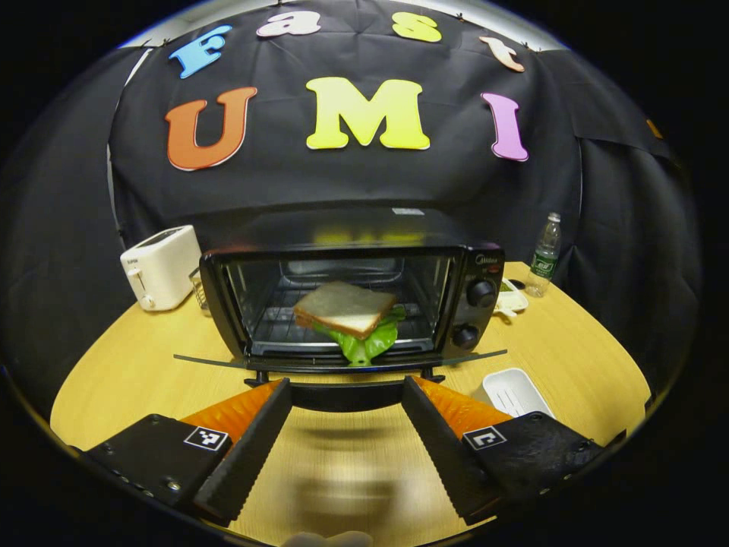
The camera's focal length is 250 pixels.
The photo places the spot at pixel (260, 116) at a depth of 437 millimeters.
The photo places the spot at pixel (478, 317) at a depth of 250 millimeters.
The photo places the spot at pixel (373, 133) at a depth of 497 millimeters.
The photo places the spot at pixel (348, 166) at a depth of 522 millimeters.
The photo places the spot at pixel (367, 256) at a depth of 212 millimeters.
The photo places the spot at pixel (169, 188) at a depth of 459 millimeters.
